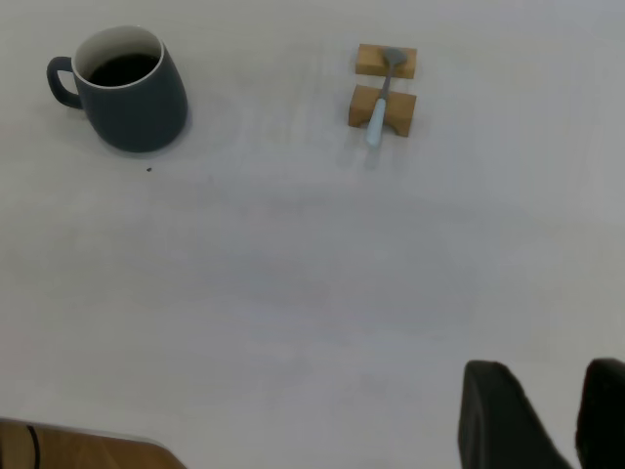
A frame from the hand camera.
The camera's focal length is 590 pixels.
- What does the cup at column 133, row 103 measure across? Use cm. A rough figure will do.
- Best guess: 9 cm.
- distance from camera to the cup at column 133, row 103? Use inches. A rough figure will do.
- The camera is 20 in from the cup at column 133, row 103.
